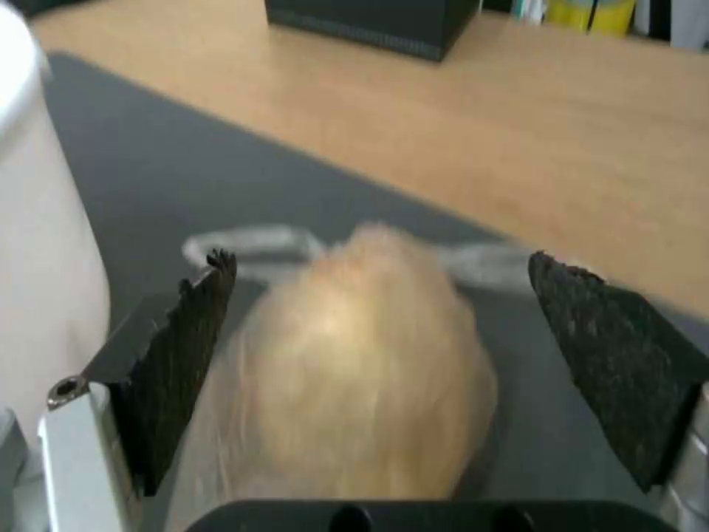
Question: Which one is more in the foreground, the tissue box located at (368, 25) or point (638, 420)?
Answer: point (638, 420)

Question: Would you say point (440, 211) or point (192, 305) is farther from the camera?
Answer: point (440, 211)

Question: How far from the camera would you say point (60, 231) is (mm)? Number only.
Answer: 150

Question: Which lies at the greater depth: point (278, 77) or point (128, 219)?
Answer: point (278, 77)

